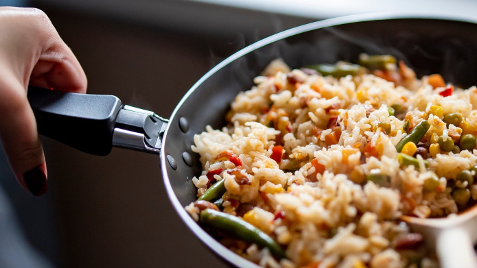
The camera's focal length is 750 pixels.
The green bean at [241, 230] is roughly 0.011 metres across.
As far as I can tell, the wooden spoon at [460, 234] is 0.385 metres from the camera.
Seen from the camera, the green bean at [241, 230] lies at a depth of 0.420 metres.
The object referred to as the green bean at [241, 230] is roughly 0.052 metres long.
The direct distance between the green bean at [241, 230] and the wooden spoon at [460, 234] works out to 0.120 metres.
